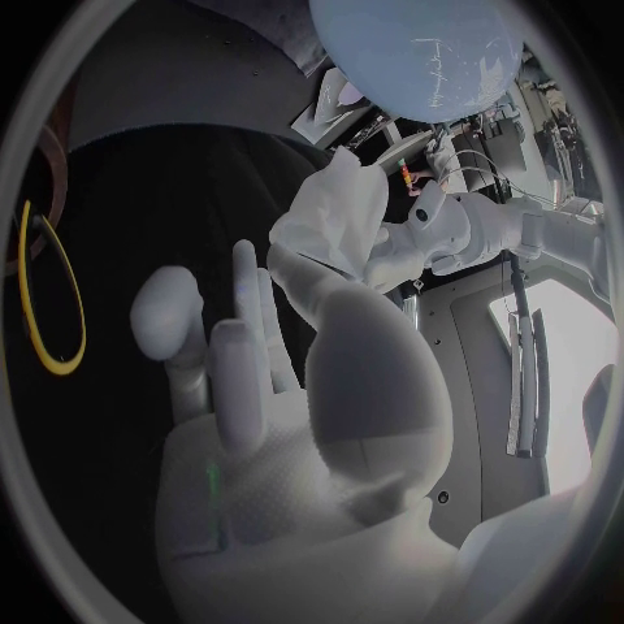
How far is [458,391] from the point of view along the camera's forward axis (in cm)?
116.0

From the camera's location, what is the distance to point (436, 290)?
2.376 metres

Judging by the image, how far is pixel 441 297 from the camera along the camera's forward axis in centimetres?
219.6

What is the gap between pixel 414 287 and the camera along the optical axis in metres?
2.592

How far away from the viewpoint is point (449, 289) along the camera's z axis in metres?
2.183

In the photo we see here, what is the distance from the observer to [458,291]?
6.544ft

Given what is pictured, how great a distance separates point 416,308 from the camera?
2.417 m

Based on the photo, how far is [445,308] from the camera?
1.976 meters
